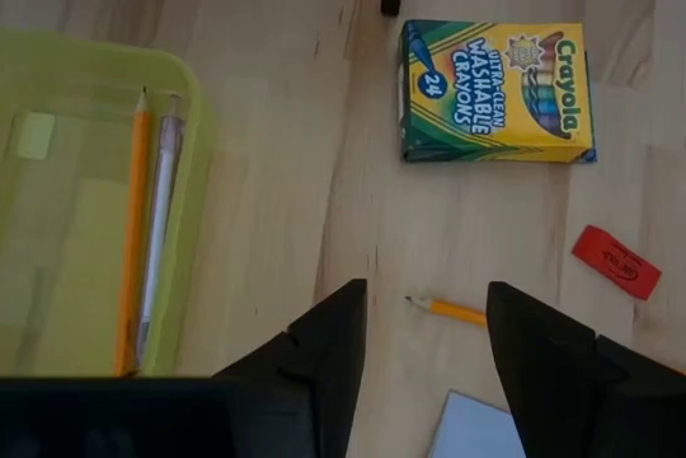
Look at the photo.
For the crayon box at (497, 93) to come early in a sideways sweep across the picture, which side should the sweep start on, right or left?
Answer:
Right.
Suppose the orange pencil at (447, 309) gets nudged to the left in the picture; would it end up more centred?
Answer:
Yes.
